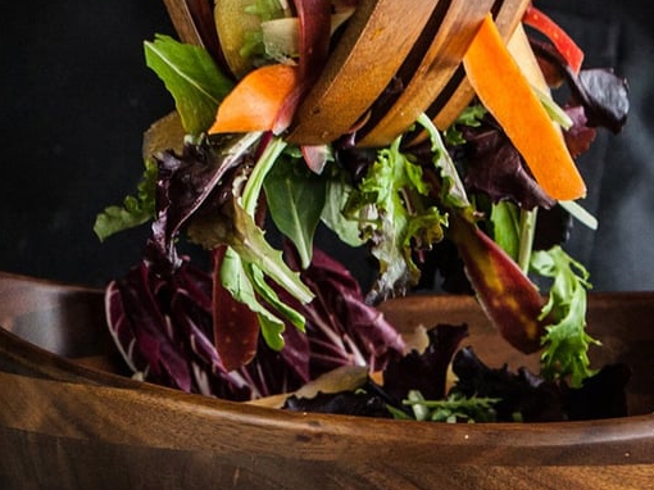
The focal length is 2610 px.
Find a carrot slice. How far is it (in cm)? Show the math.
Location: (521, 113)
Edge pixels: (475, 35), (571, 200)
Span in the image = √((571 − 475)² + (200 − 35)²) = 191 px
True span ≈ 5.7 cm
Depth = focal length × true span ÷ span in the image = 2610 × 5.7 ÷ 191 = 77.9 cm
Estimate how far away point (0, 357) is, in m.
0.695
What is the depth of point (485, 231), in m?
0.868
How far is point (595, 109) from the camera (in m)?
0.868
